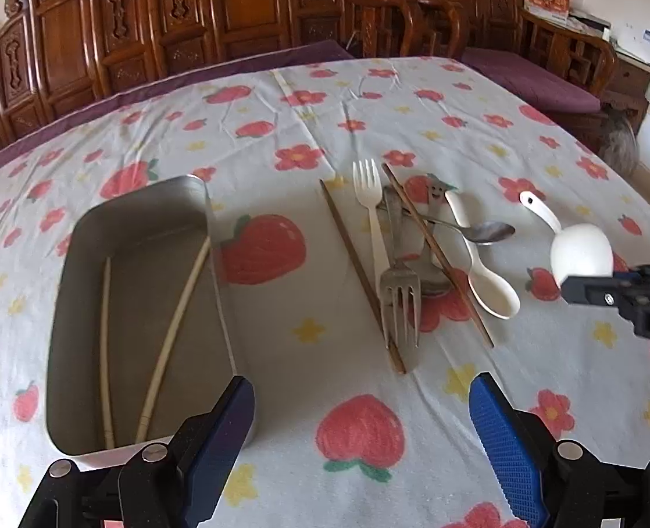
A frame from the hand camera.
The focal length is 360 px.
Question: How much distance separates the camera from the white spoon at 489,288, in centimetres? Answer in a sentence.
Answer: Relative to the camera, the white spoon at 489,288 sits at a depth of 24.5 cm.

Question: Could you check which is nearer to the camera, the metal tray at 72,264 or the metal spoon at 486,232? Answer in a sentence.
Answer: Looking at the metal tray at 72,264 and the metal spoon at 486,232, the camera sits closer to the metal tray.

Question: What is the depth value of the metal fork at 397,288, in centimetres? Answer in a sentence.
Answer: The range from the camera to the metal fork at 397,288 is 23.1 cm.

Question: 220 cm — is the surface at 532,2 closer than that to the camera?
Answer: Yep

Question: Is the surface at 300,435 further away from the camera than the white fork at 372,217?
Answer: Nope

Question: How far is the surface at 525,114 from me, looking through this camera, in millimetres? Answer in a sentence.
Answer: The surface at 525,114 sits 482 mm from the camera.

